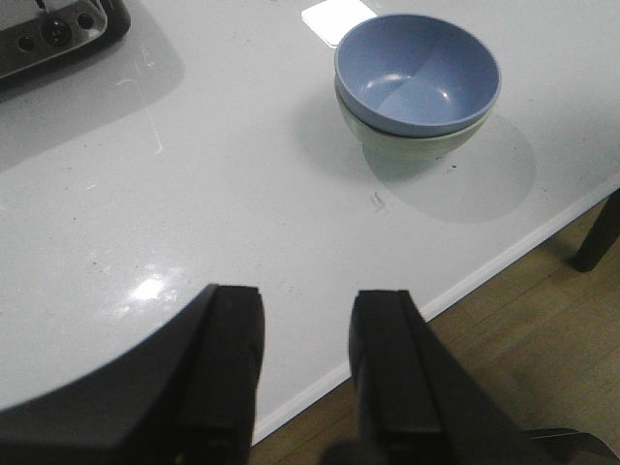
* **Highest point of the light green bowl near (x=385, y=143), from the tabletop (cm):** 5.5
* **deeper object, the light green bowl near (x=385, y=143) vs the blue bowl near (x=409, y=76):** blue bowl
